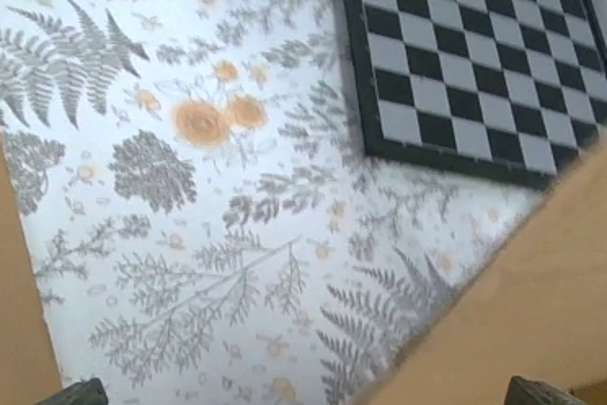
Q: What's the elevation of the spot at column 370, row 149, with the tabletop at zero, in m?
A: Roughly 0.016 meters.
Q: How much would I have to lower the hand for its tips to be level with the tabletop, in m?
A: Roughly 0.273 meters.
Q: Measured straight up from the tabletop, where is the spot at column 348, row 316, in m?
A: Roughly 0.000 meters.
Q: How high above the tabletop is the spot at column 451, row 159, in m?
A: Roughly 0.019 meters.
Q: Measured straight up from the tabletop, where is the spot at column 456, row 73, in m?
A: Roughly 0.021 meters.
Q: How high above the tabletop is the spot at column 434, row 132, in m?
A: Roughly 0.021 meters.
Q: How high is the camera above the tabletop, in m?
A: Roughly 0.405 meters.
